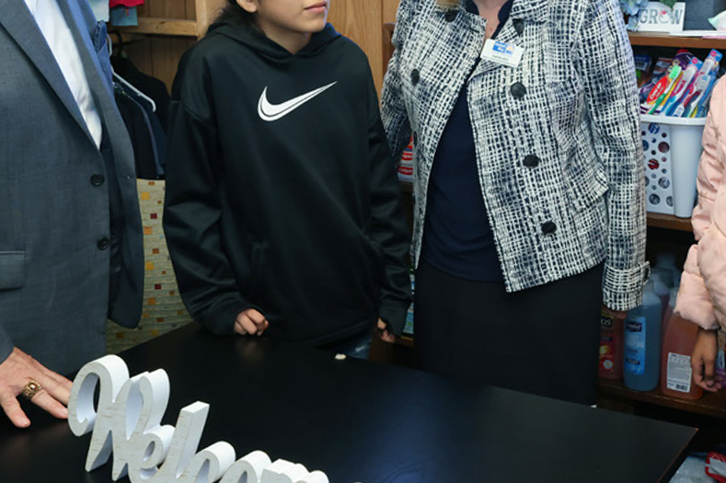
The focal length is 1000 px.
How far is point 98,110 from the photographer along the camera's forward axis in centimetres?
170

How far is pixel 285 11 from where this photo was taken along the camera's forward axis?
190 centimetres

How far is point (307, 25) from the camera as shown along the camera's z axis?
1905mm

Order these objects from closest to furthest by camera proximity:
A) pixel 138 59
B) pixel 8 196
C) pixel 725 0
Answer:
pixel 8 196 → pixel 725 0 → pixel 138 59

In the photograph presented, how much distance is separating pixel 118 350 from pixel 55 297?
0.65 meters

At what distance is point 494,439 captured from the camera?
136 centimetres

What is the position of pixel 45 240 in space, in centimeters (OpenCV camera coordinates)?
(-49, 0, 161)

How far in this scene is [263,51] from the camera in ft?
6.26

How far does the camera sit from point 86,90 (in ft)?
5.56

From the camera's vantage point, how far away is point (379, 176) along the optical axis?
6.68 feet

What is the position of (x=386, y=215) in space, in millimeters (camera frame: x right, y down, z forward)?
(50, -53, 2023)

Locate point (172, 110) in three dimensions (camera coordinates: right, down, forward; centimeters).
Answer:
(-35, -24, 189)

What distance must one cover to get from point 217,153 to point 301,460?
2.55ft

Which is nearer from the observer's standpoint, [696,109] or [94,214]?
[94,214]

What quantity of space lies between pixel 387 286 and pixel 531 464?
78 cm

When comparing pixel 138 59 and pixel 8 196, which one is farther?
pixel 138 59

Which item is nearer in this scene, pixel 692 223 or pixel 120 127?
pixel 120 127

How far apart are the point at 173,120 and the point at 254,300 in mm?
374

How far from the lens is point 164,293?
2.30m

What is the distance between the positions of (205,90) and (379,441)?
820 mm

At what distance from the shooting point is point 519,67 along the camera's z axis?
1903 mm

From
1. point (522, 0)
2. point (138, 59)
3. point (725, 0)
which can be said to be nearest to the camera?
point (522, 0)

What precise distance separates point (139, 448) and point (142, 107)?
91.7 inches
